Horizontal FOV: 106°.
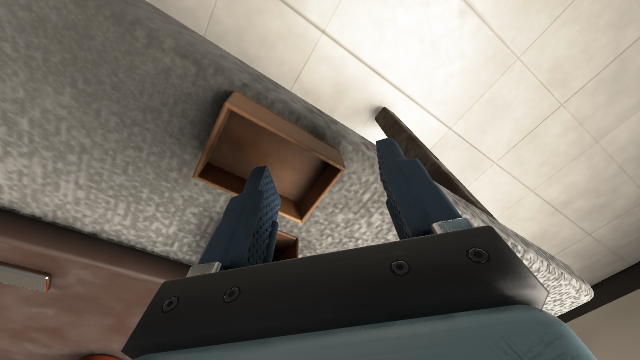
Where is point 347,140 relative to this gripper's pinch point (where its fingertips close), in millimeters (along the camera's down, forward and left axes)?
(-25, 34, -18)

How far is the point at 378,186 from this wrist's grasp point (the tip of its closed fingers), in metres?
0.065

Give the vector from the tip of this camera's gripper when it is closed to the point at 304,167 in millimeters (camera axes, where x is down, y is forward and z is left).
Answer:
(-4, 24, 14)

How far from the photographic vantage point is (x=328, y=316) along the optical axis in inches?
2.08

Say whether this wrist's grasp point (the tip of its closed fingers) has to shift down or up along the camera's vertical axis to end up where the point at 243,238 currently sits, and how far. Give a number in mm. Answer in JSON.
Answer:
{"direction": "down", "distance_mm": 28}

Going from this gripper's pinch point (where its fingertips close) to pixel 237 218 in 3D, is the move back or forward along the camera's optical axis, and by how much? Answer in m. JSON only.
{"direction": "back", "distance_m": 0.045}

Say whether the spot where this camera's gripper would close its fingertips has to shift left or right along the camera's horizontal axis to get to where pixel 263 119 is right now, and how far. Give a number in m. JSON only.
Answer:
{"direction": "left", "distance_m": 0.035}

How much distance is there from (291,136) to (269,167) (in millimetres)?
42

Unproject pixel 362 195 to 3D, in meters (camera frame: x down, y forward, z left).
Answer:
(0.013, 0.203, -0.035)

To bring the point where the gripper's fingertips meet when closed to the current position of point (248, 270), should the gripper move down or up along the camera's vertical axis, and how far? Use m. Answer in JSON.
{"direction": "down", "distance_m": 0.030}

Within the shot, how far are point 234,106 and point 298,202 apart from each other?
3.61 inches

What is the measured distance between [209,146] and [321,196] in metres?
0.076

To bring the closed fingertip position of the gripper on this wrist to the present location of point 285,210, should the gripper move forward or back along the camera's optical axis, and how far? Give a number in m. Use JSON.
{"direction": "forward", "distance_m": 0.023}

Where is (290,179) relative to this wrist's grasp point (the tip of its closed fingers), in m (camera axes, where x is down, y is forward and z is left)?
(0.004, 0.029, 0.025)

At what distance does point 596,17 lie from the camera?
2.552 ft

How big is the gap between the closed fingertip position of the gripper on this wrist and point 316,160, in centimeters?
2.4

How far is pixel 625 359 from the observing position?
1439 mm

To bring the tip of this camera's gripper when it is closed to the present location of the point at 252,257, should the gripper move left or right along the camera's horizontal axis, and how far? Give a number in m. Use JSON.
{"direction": "left", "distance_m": 0.032}

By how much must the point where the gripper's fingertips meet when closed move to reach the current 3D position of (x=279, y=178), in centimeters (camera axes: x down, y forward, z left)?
(0.4, 2.8, 3.3)

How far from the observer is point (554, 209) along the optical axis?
1247mm
